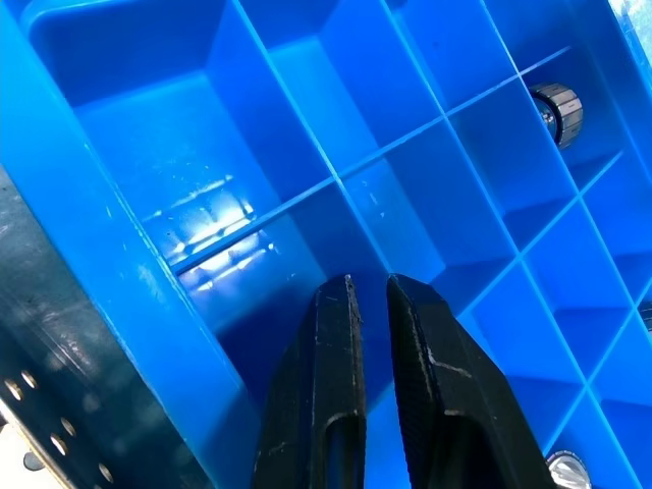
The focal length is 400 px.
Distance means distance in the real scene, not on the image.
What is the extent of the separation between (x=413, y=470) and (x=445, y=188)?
0.100 metres

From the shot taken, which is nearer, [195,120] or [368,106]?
[195,120]

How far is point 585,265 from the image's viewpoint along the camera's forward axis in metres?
0.159

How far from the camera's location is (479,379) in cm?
6.6

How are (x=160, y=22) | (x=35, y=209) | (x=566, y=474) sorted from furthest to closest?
(x=566, y=474)
(x=160, y=22)
(x=35, y=209)

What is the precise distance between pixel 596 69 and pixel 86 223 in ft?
0.680

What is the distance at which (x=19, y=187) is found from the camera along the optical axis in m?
0.070

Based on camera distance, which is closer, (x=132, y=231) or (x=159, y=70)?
(x=132, y=231)

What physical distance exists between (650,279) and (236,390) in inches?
7.71

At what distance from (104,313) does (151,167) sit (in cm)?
6.0

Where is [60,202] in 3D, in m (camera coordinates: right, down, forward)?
(-0.046, -0.008, 0.071)

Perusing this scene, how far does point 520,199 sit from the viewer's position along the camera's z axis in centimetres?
16.8

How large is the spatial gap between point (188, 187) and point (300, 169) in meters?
0.035

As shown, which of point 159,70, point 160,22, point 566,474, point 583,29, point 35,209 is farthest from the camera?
point 583,29

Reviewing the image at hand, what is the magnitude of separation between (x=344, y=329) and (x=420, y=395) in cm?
1.7

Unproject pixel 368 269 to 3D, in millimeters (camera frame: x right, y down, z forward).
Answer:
(13, 6, 108)

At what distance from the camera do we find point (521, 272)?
13.2 centimetres

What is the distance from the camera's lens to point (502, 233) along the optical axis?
132 millimetres

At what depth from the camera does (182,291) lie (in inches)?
3.04

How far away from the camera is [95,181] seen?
2.79 inches

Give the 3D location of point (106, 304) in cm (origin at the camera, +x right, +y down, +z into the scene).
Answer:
(-3.8, 1.0, 7.1)

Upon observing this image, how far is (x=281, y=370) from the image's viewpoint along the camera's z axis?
68 mm

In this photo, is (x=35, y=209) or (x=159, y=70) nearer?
(x=35, y=209)
